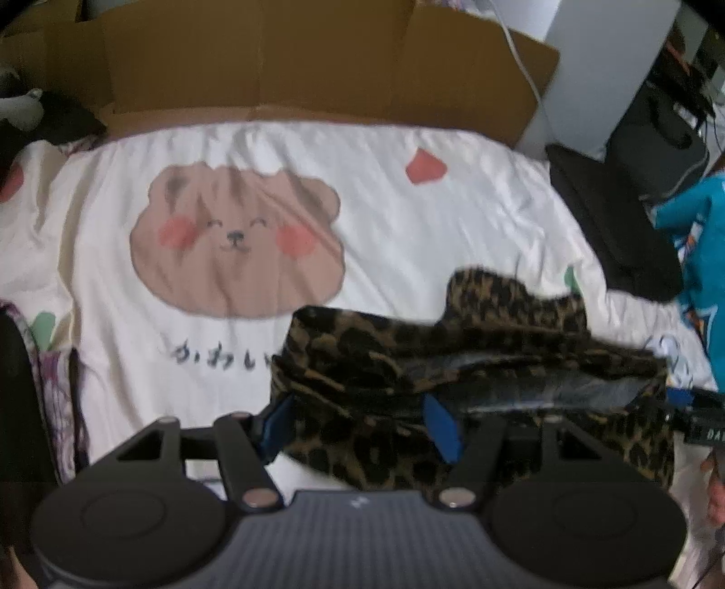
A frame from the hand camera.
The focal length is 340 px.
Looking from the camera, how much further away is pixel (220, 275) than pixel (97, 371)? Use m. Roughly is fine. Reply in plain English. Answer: Close to 0.06 meters.
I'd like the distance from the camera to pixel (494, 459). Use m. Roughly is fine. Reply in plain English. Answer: The depth is 0.07 meters.
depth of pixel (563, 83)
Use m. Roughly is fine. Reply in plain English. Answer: I'd estimate 0.34 meters.
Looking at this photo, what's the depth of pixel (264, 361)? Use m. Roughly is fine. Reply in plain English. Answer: I'd estimate 0.22 meters.
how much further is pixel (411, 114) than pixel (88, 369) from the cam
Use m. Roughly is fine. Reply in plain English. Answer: Pixel (411, 114) sits 0.25 meters further back.
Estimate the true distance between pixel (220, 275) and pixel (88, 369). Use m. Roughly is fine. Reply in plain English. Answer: Approximately 0.13 meters.
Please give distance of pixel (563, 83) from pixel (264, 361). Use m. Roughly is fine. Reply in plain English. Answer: About 0.55 meters, straight-line.
